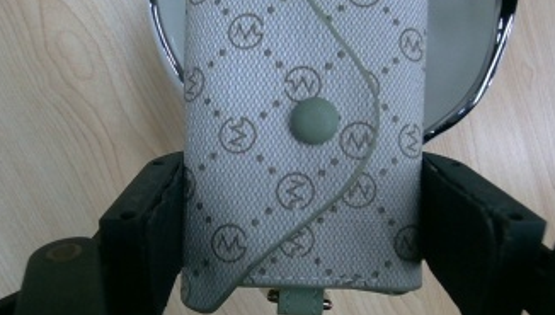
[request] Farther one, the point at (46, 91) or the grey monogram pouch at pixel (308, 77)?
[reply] That's the point at (46, 91).
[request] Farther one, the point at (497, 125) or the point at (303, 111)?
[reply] That's the point at (497, 125).
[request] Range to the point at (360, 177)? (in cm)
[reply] Looks like 8.4 centimetres.
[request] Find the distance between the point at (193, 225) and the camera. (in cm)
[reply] The point at (193, 225) sits about 8.5 centimetres away.
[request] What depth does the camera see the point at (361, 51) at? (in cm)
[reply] 8.3 centimetres, roughly.
